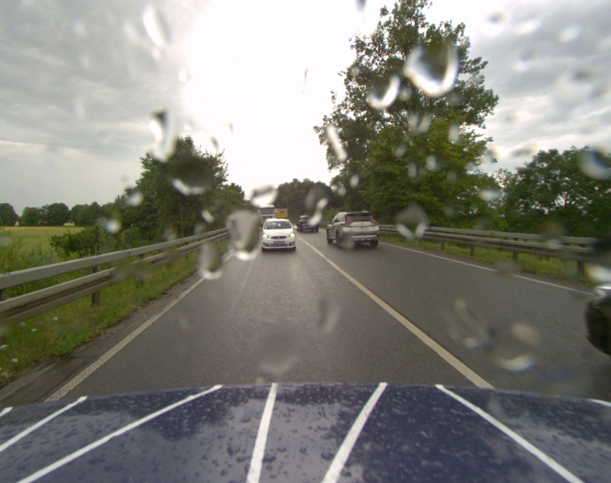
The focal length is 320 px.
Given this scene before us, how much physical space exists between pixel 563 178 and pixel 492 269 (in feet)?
94.1

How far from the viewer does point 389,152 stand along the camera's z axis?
2392cm

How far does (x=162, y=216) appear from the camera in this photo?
101 feet

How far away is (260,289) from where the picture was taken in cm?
757

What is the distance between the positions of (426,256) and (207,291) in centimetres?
858

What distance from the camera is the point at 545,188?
124 ft

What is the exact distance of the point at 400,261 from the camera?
11679 millimetres

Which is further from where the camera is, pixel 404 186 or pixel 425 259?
pixel 404 186

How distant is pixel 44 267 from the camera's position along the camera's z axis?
675 cm

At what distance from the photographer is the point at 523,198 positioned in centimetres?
3608

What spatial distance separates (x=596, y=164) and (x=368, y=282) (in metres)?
36.3

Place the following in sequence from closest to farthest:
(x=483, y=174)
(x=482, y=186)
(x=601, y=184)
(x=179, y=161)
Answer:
(x=482, y=186)
(x=483, y=174)
(x=179, y=161)
(x=601, y=184)

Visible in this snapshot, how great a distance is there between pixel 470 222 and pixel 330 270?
17.6 meters

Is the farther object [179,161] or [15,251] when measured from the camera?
[179,161]

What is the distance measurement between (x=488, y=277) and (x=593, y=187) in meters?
30.4

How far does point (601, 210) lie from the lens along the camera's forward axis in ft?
97.0

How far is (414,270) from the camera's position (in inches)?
380

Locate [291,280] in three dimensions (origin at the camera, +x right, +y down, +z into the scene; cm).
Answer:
(-43, 103, 856)

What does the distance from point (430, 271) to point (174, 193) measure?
19985 millimetres

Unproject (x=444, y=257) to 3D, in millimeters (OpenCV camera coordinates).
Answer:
(4816, 550, 11960)

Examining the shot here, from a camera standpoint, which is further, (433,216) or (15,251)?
(433,216)

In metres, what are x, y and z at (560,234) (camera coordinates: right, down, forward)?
(24.16, -0.76, 33.38)

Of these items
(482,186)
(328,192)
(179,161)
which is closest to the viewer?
(482,186)
